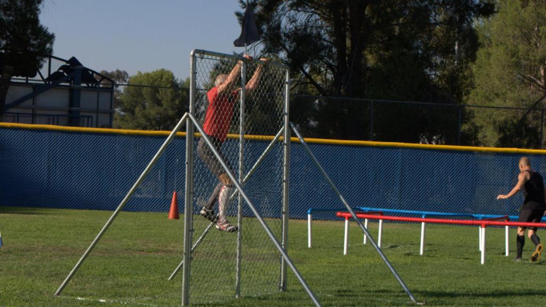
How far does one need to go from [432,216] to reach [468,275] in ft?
23.0

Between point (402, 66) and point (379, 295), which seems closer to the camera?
point (379, 295)

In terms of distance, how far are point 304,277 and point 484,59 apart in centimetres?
4568

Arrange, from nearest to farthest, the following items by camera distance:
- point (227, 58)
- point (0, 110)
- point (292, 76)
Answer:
point (227, 58) → point (0, 110) → point (292, 76)

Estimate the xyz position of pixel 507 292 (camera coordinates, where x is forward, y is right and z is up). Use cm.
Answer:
(851, 255, -152)

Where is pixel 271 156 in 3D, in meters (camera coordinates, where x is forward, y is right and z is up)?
(9.48, -0.02, -0.04)

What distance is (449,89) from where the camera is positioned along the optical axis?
107 feet

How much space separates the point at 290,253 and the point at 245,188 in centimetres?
289

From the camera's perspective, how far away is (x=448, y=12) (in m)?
29.3

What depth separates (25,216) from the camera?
16.5 metres

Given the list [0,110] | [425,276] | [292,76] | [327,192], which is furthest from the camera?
[292,76]

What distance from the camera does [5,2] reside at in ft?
96.1

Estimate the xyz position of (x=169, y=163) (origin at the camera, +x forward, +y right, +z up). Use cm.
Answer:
(1978, -262, -25)

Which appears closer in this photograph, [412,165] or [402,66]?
[412,165]

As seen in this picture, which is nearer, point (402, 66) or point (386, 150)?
point (386, 150)

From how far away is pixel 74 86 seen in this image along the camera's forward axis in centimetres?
2233

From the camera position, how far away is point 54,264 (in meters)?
9.45

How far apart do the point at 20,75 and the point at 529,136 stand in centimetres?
1884

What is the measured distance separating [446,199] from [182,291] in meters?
14.1

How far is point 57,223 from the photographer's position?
589 inches

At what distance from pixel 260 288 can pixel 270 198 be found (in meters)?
3.26

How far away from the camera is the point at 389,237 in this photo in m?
15.6

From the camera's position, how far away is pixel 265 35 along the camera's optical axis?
28766 mm
